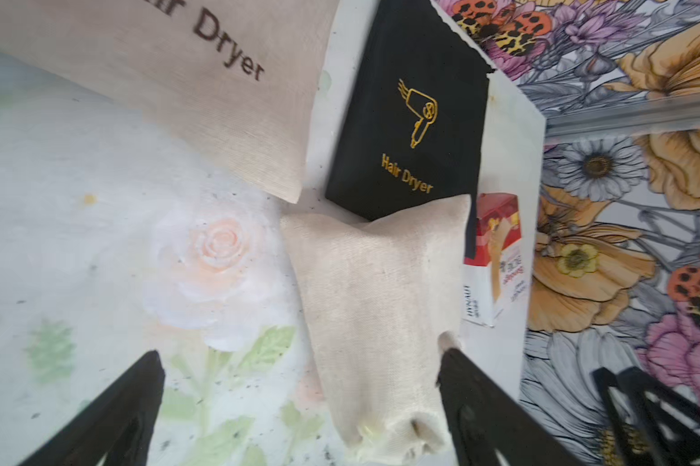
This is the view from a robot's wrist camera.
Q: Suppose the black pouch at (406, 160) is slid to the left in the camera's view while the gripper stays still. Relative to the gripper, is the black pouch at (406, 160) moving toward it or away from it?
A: toward it
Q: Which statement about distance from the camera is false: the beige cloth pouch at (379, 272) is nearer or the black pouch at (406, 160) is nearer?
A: the black pouch is nearer
